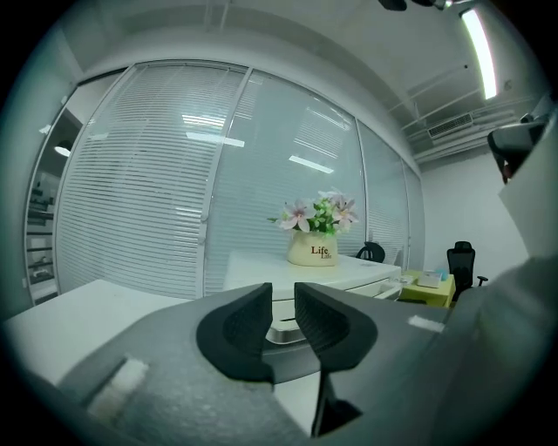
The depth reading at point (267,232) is 0.644 meters.
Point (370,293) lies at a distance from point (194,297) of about 0.671 meters.
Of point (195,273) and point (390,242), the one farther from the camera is point (390,242).
